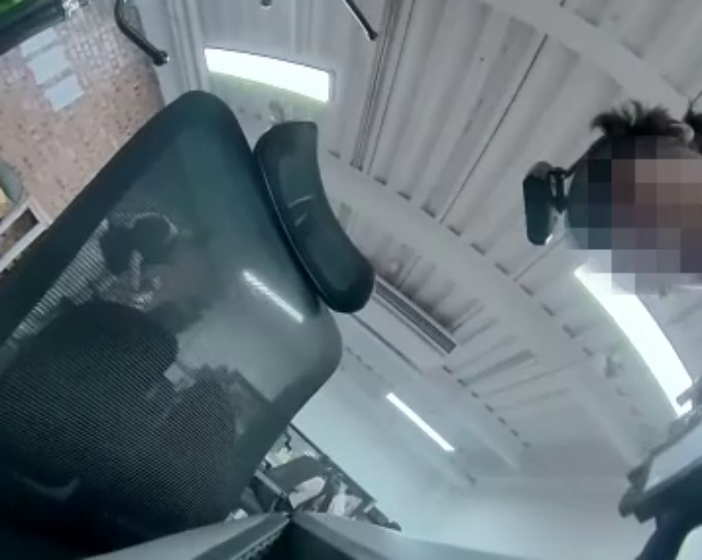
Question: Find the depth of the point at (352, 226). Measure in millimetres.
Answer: 3024 millimetres

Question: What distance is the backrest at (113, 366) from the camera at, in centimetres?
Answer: 21.4 centimetres

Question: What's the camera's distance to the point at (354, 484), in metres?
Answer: 3.370 metres

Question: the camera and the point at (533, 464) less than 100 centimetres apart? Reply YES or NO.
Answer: NO

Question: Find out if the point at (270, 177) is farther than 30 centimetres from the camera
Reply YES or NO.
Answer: YES

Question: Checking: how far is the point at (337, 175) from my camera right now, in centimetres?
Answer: 262.2 centimetres

